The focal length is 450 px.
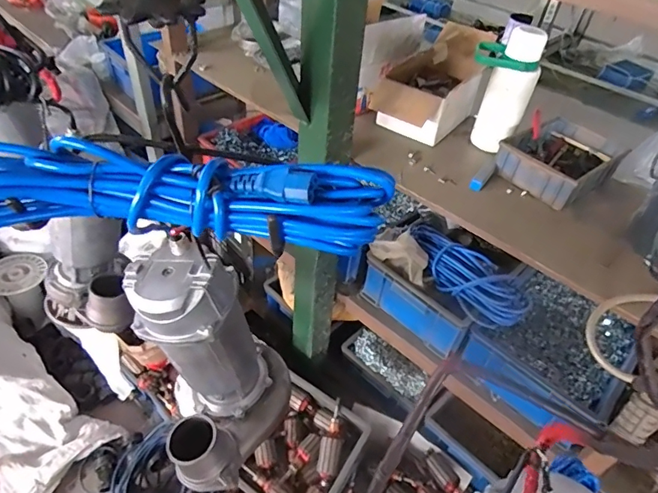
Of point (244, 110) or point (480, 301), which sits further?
point (244, 110)

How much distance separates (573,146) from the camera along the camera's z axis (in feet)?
3.389

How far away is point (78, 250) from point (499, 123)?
2.989ft

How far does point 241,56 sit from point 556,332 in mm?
1135

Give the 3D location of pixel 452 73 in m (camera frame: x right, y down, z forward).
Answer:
(0.303, -0.425, 1.115)

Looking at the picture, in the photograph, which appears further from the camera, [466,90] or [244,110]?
[244,110]

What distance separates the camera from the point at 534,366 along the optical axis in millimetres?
1045

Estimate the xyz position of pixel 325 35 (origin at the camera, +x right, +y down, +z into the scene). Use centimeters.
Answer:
(-0.6, -35.1, 75.4)

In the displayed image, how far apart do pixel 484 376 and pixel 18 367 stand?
4.744 feet

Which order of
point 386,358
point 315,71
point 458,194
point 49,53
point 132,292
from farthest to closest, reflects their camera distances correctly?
point 49,53
point 386,358
point 458,194
point 315,71
point 132,292

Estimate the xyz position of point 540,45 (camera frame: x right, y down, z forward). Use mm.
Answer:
(419, -398, 899)

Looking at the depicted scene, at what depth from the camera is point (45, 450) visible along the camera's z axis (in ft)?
4.699

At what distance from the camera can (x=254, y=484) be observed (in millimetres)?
1149

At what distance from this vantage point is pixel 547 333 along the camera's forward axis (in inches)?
44.06

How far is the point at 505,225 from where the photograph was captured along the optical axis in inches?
36.52

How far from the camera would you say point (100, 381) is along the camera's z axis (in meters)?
1.586

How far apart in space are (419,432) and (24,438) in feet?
4.006

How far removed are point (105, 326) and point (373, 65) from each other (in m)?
0.819

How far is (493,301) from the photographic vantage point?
3.338 ft

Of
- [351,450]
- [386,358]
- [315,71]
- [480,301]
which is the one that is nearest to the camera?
[315,71]

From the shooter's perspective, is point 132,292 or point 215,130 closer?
point 132,292

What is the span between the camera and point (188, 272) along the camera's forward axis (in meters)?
0.577

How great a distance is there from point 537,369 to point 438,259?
0.332 metres
